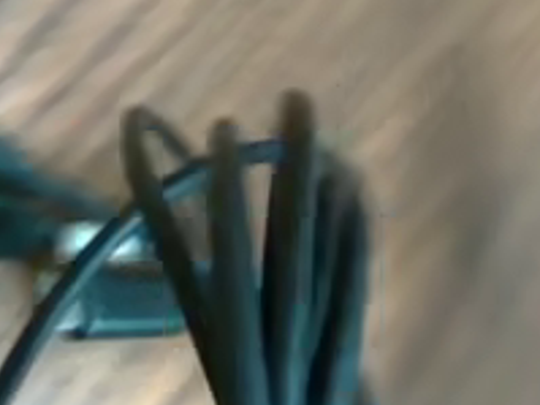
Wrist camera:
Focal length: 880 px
how far away is point (421, 400) from the camera in this shot
Answer in mm. Tell me briefly.
The camera is separated from point (421, 400) by 239 millimeters.

how far away is point (80, 153) from the camera in this shot
Answer in mm. Tell me briefly.
The camera is separated from point (80, 153) by 166 millimeters.

how far away is point (61, 275) from the camera in this shot
Answer in mm. Tell me briefly.
The camera is separated from point (61, 275) by 153 millimeters.

